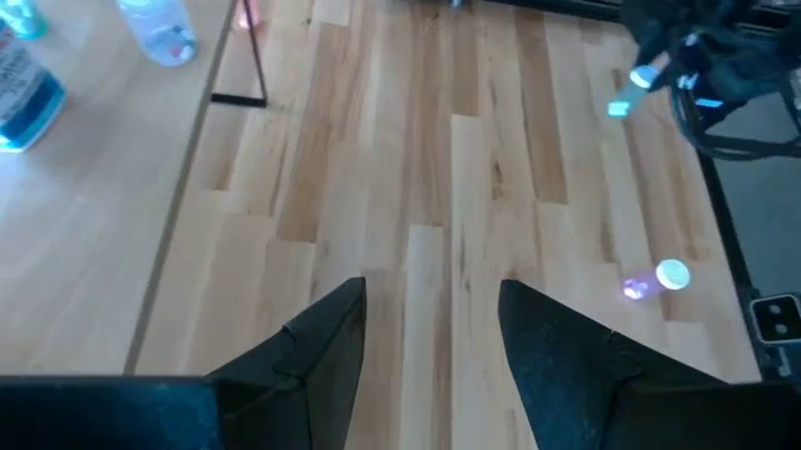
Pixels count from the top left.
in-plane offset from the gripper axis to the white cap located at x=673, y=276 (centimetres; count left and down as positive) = (-23, 11)
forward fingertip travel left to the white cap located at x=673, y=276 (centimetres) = 23
